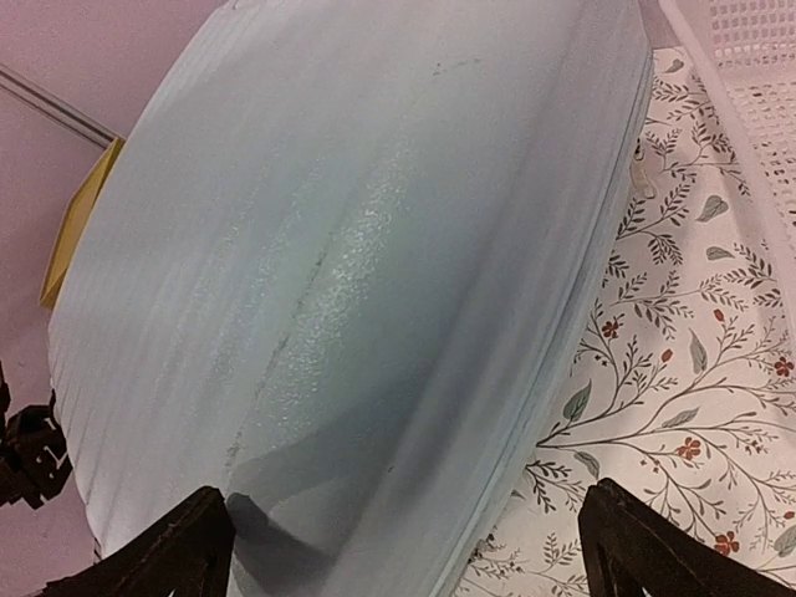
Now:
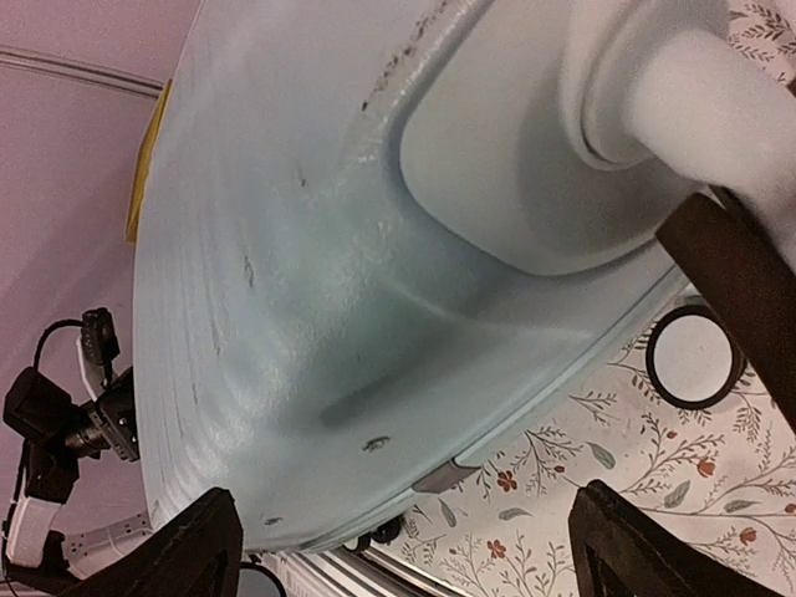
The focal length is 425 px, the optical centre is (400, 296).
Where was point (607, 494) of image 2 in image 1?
on the gripper
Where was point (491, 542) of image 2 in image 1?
out of view
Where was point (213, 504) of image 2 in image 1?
on the gripper
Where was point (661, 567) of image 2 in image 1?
on the gripper
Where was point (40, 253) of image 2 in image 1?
out of view
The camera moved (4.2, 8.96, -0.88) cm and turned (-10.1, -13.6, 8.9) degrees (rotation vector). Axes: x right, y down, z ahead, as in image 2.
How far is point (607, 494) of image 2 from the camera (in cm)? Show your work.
Same point in image 1: it moves with the camera, so can't triangulate
Estimated depth ≈ 8.1 cm
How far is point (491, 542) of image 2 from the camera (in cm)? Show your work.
Same point in image 1: out of view, so can't triangulate
Estimated depth ≈ 30.5 cm
